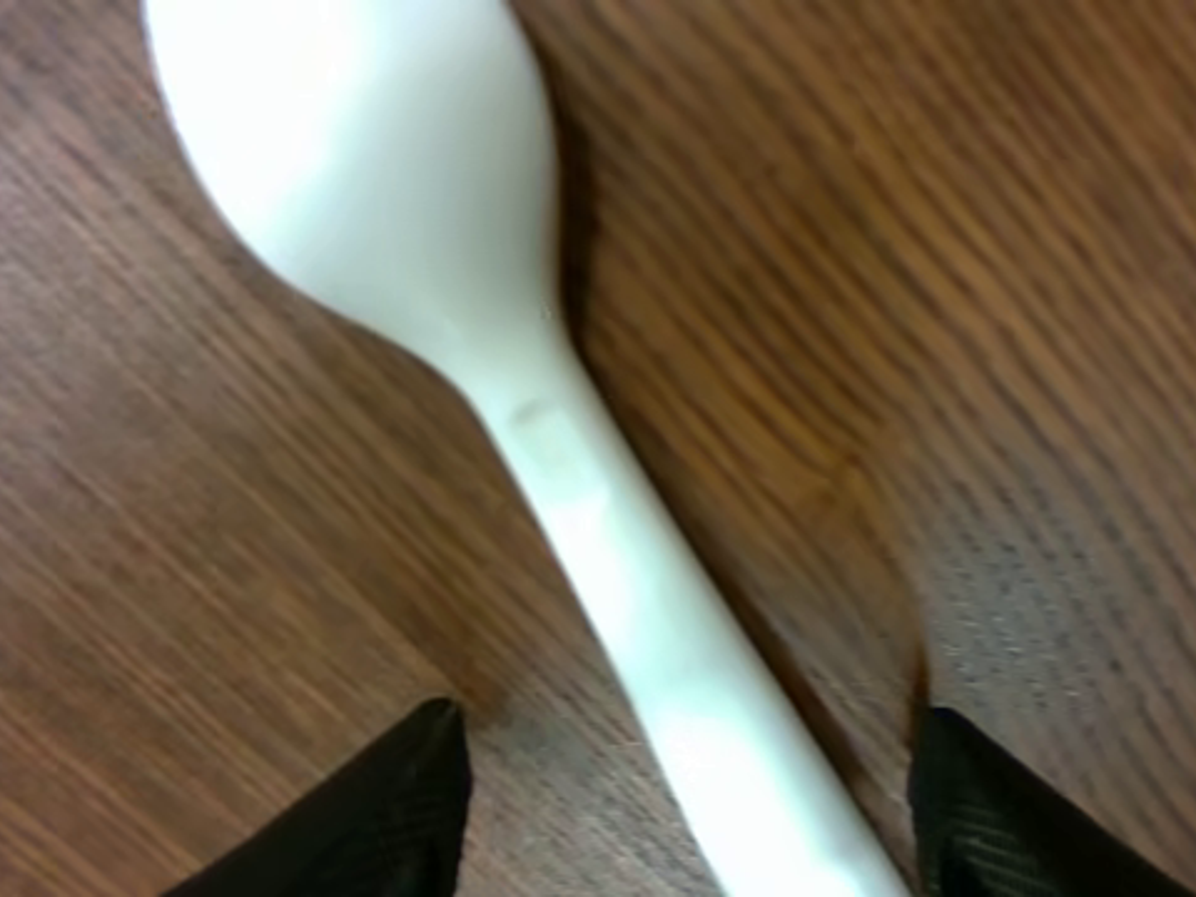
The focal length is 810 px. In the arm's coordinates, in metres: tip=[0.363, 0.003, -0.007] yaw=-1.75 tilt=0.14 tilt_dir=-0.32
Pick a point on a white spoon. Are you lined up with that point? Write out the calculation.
White spoon: at (355, 103)
Going straight down, the gripper lands at: (686, 735)
Offset right in the image: about -0.032 m
Offset up in the image: about 0.069 m
Image right, in the arm's axes = (cos(yaw), sin(yaw)) = (cos(-1.75), sin(-1.75)) = (-0.178, -0.984)
Image up, in the arm's axes = (-sin(yaw), cos(yaw)) = (0.984, -0.178)
Move = offset right * image right + offset up * image up = -0.032 * (-0.178, -0.984) + 0.069 * (0.984, -0.178) = (0.074, 0.019) m
New position = tip + move = (0.363, 0.003) + (0.074, 0.019) = (0.437, 0.022) m
Length of the move = sqrt(0.074^2 + 0.019^2) = 0.076 m
Lined up (within 0.02 m)? 0.076 >= 0.02, so no
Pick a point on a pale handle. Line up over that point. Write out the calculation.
Pale handle: at (786, 838)
Going straight down, the gripper lands at: (686, 735)
Offset right in the image: about 0.012 m
Offset up in the image: about -0.014 m
Image right, in the arm's axes = (cos(yaw), sin(yaw)) = (cos(-1.75), sin(-1.75)) = (-0.178, -0.984)
Image up, in the arm's axes = (-sin(yaw), cos(yaw)) = (0.984, -0.178)
Move = offset right * image right + offset up * image up = 0.012 * (-0.178, -0.984) + (-0.014) * (0.984, -0.178) = (-0.016, -0.009) m
New position = tip + move = (0.363, 0.003) + (-0.016, -0.009) = (0.347, -0.006) m
Length of the move = sqrt((-0.016)^2 + (-0.009)^2) = 0.018 m
Lined up before the move (within 0.02 m)? 0.018 < 0.02, so yes
